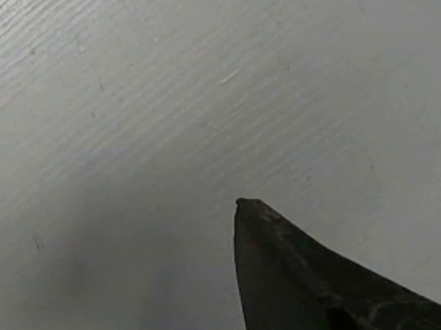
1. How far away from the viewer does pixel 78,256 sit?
About 26.0 centimetres.
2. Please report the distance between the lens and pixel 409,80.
About 27.8 centimetres.
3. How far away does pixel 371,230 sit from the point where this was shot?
About 28.5 centimetres.
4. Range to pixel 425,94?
About 28.0 centimetres.
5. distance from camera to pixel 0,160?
About 24.8 centimetres.
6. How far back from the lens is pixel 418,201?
About 28.7 centimetres.
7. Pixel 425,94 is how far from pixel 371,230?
About 6.1 centimetres.
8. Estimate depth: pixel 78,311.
About 26.4 centimetres.
